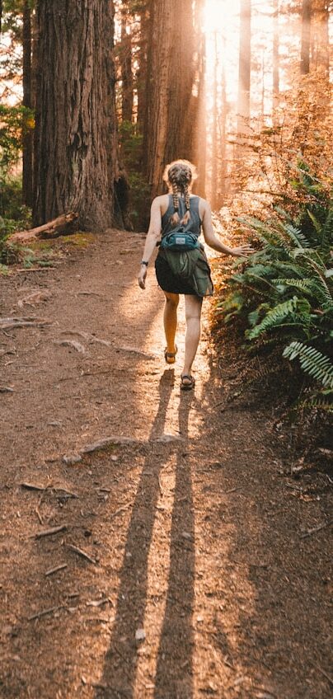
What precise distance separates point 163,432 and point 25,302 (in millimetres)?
4102

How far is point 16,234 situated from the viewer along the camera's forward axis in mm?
11062

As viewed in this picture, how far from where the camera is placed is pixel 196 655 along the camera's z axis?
2.46 meters

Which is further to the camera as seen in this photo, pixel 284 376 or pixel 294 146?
pixel 294 146

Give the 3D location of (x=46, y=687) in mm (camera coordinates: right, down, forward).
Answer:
(-482, 1360, 2264)

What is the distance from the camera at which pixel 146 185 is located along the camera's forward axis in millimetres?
15039

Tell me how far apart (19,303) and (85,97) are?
557 centimetres

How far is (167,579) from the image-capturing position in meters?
2.92

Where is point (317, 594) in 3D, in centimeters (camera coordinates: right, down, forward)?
(77, 125, 287)

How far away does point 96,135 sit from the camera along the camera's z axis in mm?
11461

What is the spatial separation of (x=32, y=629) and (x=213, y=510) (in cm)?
137

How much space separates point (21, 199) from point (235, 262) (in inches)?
690

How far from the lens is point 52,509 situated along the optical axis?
3.47m

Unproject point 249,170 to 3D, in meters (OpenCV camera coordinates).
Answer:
(1.12, -2.42, 7.59)

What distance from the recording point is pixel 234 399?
507cm

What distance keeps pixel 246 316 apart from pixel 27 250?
5270mm

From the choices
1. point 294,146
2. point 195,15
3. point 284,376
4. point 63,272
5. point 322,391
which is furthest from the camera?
point 195,15

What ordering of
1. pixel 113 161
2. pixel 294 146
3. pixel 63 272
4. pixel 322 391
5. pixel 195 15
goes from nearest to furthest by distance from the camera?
pixel 322 391
pixel 294 146
pixel 63 272
pixel 113 161
pixel 195 15

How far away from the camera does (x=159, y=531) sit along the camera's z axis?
3322mm

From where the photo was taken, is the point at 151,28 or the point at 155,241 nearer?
the point at 155,241

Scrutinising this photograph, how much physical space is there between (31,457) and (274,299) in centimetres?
272

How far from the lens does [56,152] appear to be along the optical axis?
11367 mm
